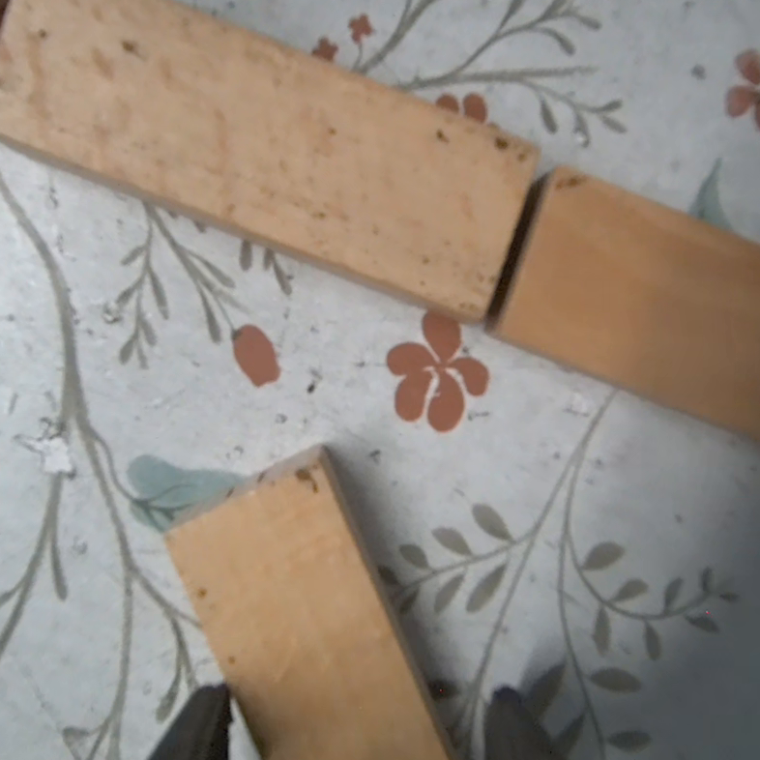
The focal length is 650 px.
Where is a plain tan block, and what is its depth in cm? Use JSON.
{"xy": [319, 670], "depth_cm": 9.2}
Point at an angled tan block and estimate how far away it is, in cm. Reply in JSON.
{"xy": [648, 300], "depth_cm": 9.3}
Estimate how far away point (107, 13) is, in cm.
9.0
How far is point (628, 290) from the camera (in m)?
0.093
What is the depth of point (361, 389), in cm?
10.6
